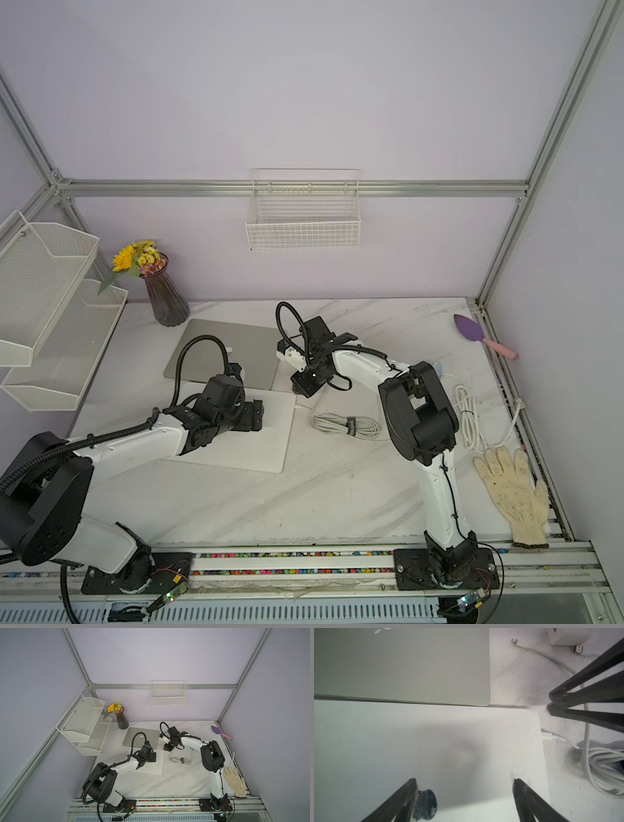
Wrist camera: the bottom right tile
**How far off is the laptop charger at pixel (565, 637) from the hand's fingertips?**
285 mm

